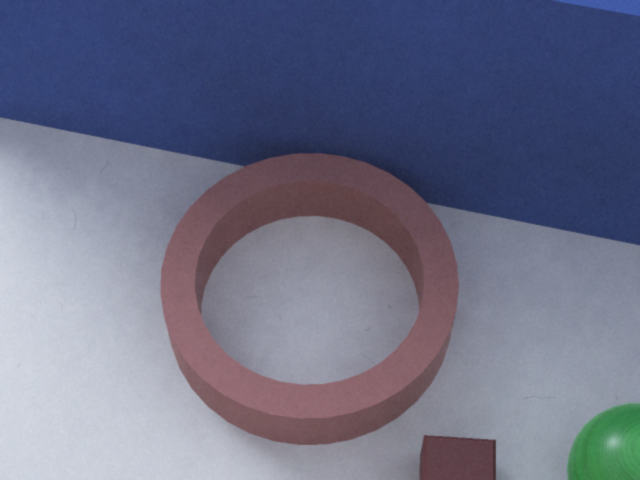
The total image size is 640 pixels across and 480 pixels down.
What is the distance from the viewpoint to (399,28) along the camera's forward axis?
0.379 m

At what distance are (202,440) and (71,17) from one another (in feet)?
0.477

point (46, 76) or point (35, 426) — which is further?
point (46, 76)

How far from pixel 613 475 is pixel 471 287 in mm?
96

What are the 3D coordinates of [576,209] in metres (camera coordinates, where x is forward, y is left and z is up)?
(0.441, -0.090, 0.011)

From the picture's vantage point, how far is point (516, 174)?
431 millimetres

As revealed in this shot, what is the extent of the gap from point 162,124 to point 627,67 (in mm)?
171

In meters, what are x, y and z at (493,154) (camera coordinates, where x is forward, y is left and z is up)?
(0.424, -0.058, 0.029)

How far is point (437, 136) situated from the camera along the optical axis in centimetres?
42.2

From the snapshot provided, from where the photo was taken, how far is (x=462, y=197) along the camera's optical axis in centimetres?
45.1

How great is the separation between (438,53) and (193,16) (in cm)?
7.8

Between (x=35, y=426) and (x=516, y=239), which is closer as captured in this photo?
(x=35, y=426)

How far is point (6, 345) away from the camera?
43.3 centimetres

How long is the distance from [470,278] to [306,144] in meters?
0.075

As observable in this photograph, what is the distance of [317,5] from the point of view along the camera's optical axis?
378 millimetres

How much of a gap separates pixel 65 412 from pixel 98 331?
0.101 ft

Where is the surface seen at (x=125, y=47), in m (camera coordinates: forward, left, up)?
(0.420, 0.065, 0.064)

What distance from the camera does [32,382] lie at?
0.426 meters

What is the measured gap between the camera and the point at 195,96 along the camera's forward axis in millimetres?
436

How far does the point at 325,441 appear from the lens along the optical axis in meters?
0.412

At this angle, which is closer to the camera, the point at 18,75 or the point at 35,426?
the point at 35,426
